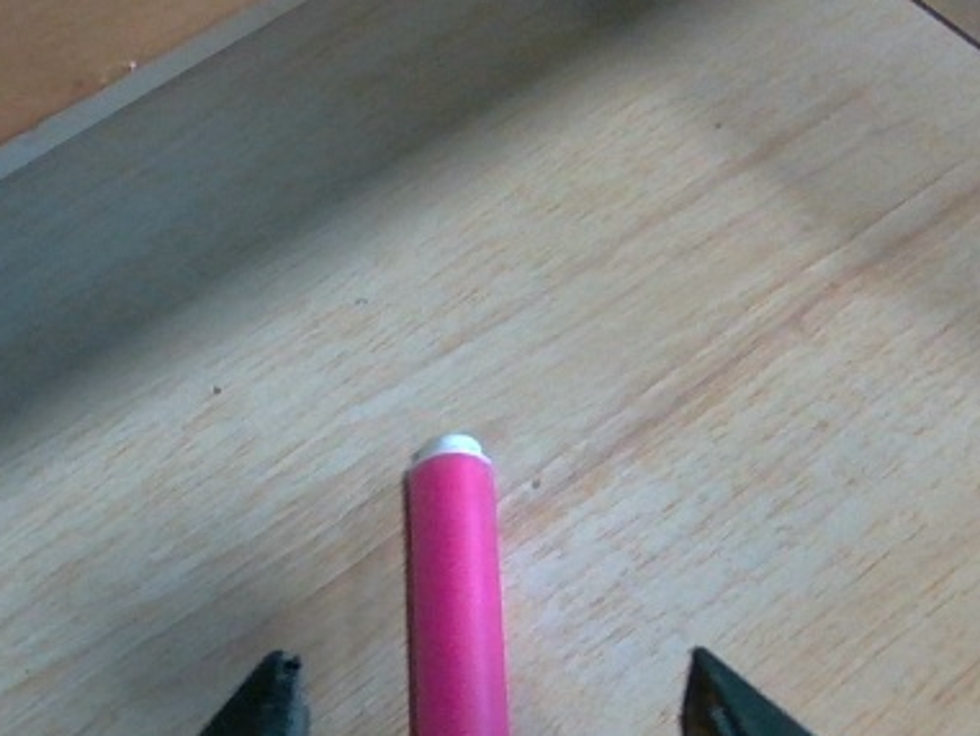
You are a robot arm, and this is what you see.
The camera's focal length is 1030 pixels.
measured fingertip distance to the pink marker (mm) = 77
